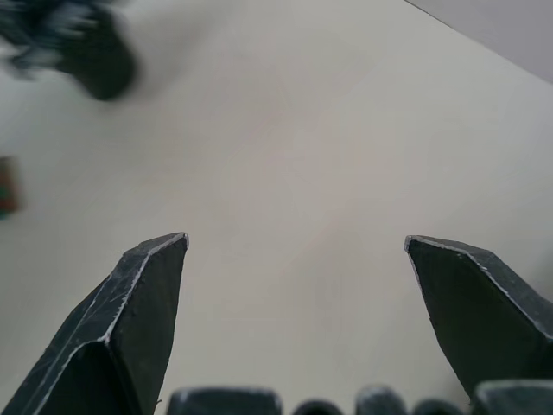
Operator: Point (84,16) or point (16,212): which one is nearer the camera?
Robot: Point (84,16)
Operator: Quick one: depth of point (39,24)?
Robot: About 0.173 m
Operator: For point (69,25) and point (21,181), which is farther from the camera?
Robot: Point (21,181)
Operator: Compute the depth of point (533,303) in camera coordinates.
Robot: About 0.061 m
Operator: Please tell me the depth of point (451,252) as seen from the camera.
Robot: About 0.079 m
